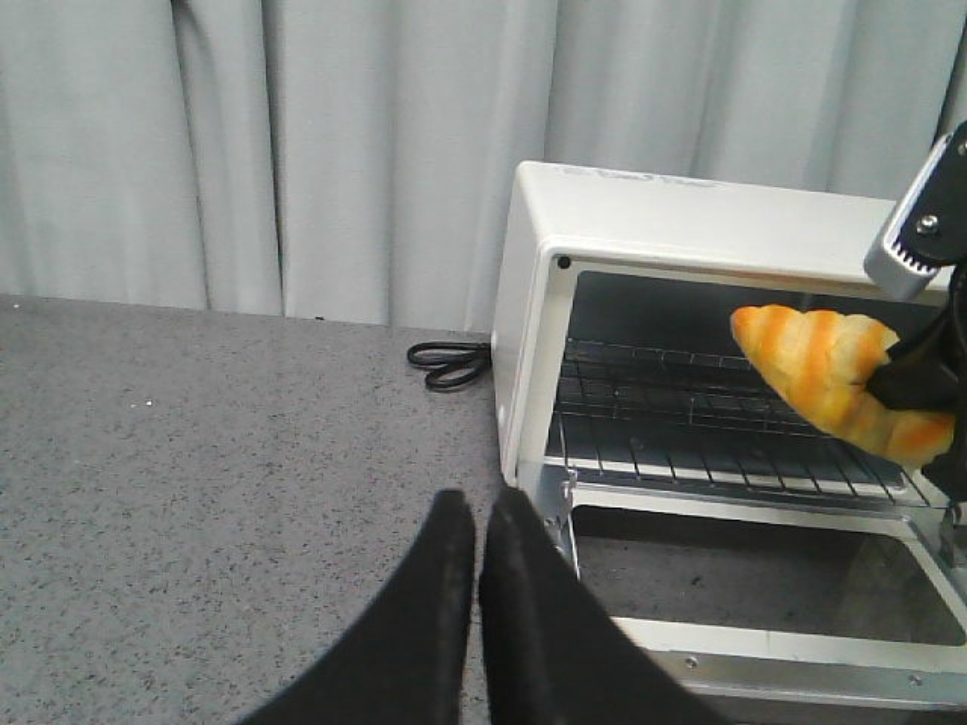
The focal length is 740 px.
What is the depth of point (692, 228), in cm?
47.6
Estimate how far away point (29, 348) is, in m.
0.638
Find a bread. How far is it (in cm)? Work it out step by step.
Location: (818, 355)
Edge pixels: (804, 416), (891, 330)
Size in the image = √((891 - 804)² + (416 - 330)²) = 122 px
Real size ≈ 6.2 cm
Depth = focal length × real size / size in the image = 740 × 6.2 / 122 = 37.6 cm
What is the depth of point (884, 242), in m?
0.283
